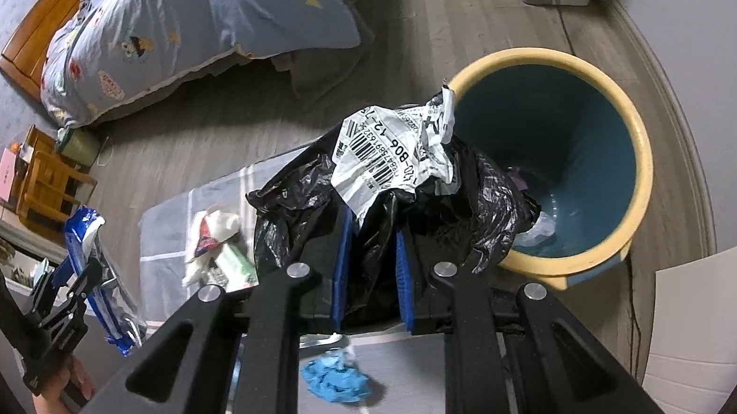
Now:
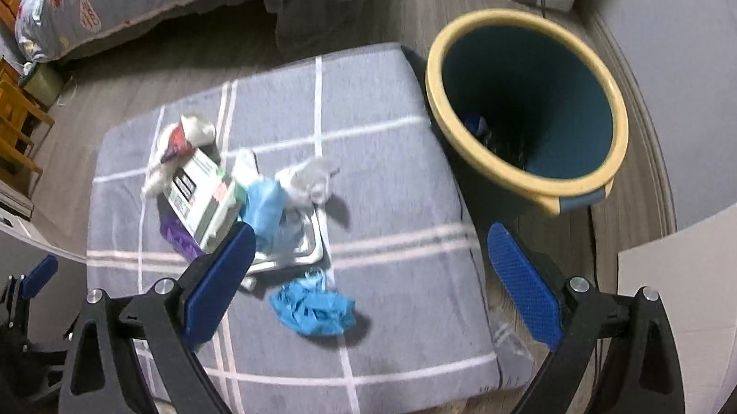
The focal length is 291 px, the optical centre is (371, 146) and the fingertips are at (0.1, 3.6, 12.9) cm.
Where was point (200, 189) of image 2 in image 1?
[231, 283]
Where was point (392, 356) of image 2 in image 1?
out of view
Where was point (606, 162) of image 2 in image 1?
[625, 219]
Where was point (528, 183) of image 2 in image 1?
[533, 268]
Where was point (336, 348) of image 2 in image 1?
[358, 408]
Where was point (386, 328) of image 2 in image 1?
[401, 393]
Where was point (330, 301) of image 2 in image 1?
[344, 380]
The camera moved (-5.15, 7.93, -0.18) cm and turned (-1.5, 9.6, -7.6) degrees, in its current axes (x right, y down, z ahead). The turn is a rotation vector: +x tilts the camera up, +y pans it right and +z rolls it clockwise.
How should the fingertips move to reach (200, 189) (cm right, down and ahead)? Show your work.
Same point in image 1: (231, 283)
Lens distortion: too large to triangulate
Depth by eye ≈ 24.0 cm
Right of the camera ≈ -16.2 cm
Down from the camera ≈ 4.1 cm
From the fingertips = (right, down, depth) - fingertips = (-16.2, 4.1, 24.0) - (0.1, 3.6, 12.9) = (-16.3, 0.5, 11.1) cm
Is that point where the fingertips would close? no
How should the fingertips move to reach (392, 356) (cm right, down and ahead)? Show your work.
Same point in image 1: out of view, so can't triangulate
Depth by eye ≈ 19.9 cm
Right of the camera ≈ 1.8 cm
Down from the camera ≈ 17.9 cm
From the fingertips = (right, down, depth) - fingertips = (1.8, 17.9, 19.9) - (0.1, 3.6, 12.9) = (1.7, 14.3, 7.0) cm
Is that point where the fingertips would close? no
